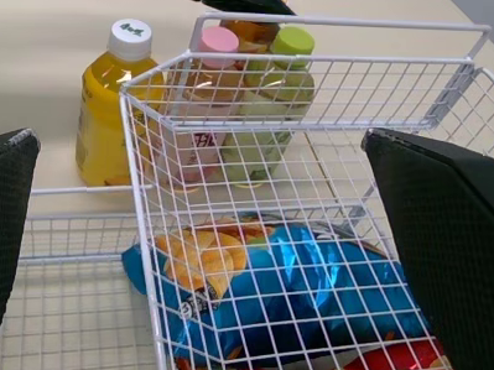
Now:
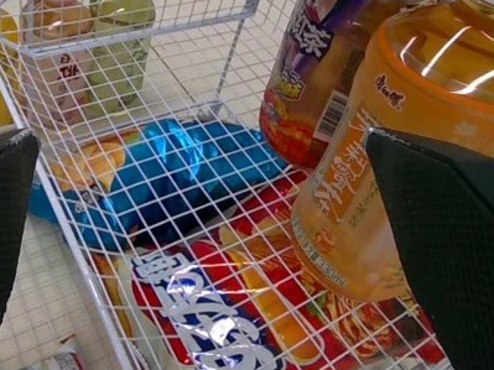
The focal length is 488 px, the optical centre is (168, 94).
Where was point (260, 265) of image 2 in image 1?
out of view
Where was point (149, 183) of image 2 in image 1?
[261, 300]
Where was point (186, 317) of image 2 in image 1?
out of view
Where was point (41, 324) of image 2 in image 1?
out of view
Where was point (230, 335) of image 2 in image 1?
out of view
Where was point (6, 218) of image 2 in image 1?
on the gripper
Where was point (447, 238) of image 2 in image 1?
on the gripper
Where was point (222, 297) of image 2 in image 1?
out of view
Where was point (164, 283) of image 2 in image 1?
out of view
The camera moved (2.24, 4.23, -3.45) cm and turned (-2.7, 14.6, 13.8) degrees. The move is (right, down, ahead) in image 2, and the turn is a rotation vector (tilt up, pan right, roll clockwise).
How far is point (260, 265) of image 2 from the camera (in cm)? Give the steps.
In image 1: out of view, so can't triangulate
Depth by eye ≈ 34.0 cm
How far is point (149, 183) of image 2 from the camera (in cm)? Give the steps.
In image 1: (261, 300)
Lens distortion: small
Without the rotation = (261, 300) rotated by (2.7, -14.6, -13.8) degrees = (178, 256)
Disparity in y = 256 − 183 = 73 px
Pixels from centre = 256 − 94 = 162 px
Depth = (focal length × move down − pixels from centre × move ahead) / disparity = (488 × 4.23 − 162 × (-3.45)) / 73 = (2064.24 − (-558.9)) / 73 = 2623.14 / 73 = 35.9 cm
